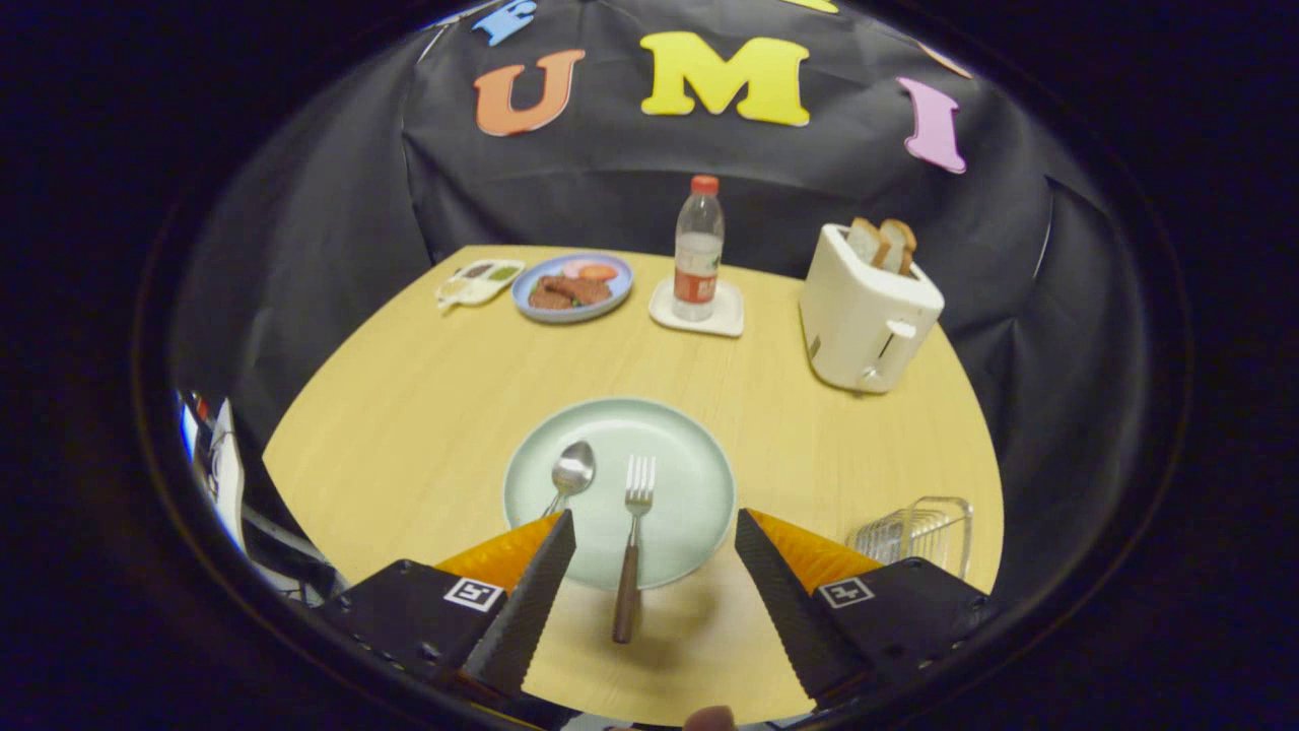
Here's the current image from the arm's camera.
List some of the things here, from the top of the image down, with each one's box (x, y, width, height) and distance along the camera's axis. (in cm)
plastic bottle: [673, 176, 52, 146]; 34.8 cm
bread slice: [846, 217, 39, 49]; 32.5 cm
bread slice: [879, 218, 38, 58]; 30.0 cm
white toaster: [800, 223, 144, 170]; 30.0 cm
blue plate: [511, 253, 123, 70]; 51.3 cm
brown meat piece: [548, 277, 63, 29]; 47.8 cm
brown meat piece: [529, 286, 44, 24]; 47.2 cm
light green plate: [503, 398, 234, 193]; 25.7 cm
metal spoon: [542, 440, 54, 77]; 28.0 cm
fork with brown handle: [613, 455, 44, 189]; 28.6 cm

